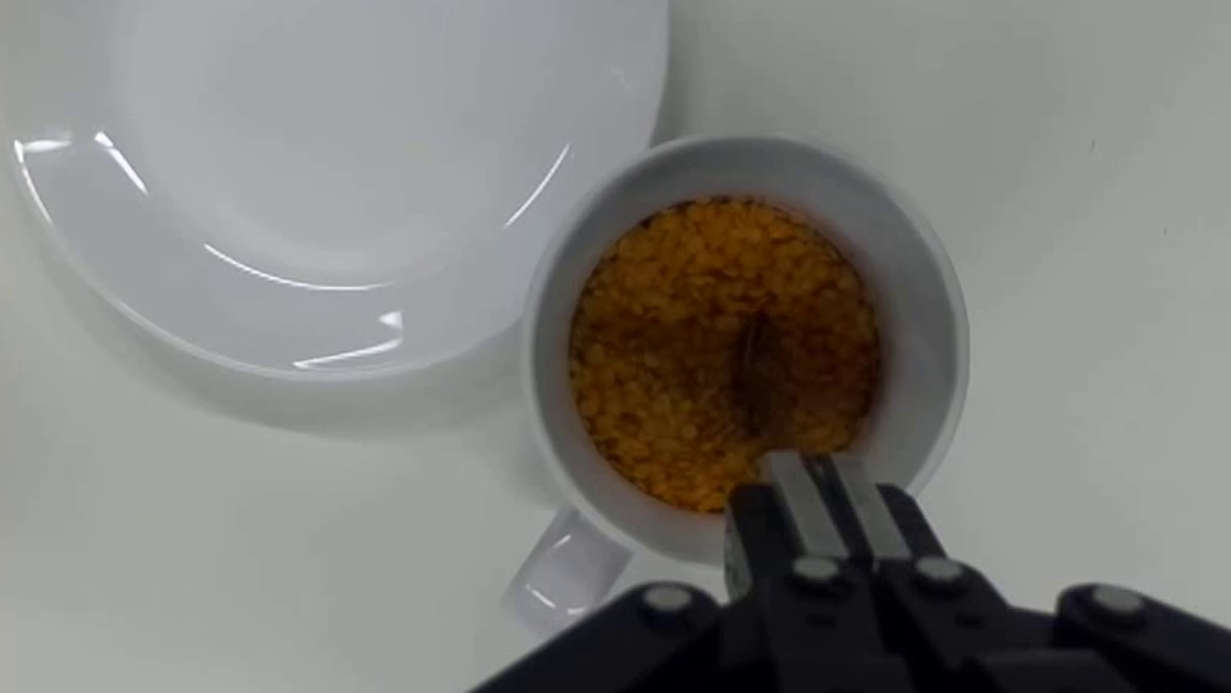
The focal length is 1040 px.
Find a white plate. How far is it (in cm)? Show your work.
Location: (334, 75)
Edge pixels: (8, 117), (656, 117)
Size in the image = 656 - 8 = 648 px
True size ≈ 18.4 cm
Distance from the camera = focal length · true size / size in the image = 1040 · 18.4 / 648 = 29.5 cm
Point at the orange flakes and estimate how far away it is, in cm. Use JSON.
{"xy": [688, 290], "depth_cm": 20.9}
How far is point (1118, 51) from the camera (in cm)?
29.6
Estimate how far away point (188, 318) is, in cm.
29.9
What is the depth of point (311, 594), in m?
0.31
